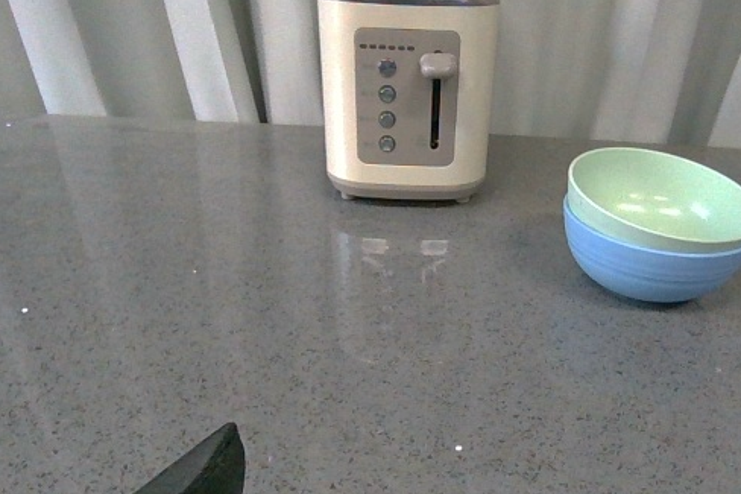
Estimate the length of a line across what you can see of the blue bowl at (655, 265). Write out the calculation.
Physical size ≈ 11.1 cm
Edge pixels: (568, 244), (733, 273)
Size in the image = √((733 − 568)² + (273 − 244)²) = 168 px
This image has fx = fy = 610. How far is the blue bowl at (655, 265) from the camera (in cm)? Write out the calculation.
Distance = focal length × physical size / size in the image = 610 × 11.1 / 168 = 40.3 cm
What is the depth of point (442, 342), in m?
0.39
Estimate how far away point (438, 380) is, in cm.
35.4
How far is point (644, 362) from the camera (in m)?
0.38
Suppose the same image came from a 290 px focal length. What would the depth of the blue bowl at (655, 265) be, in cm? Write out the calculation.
Distance = focal length × physical size / size in the image = 290 × 11.1 / 168 = 19.2 cm
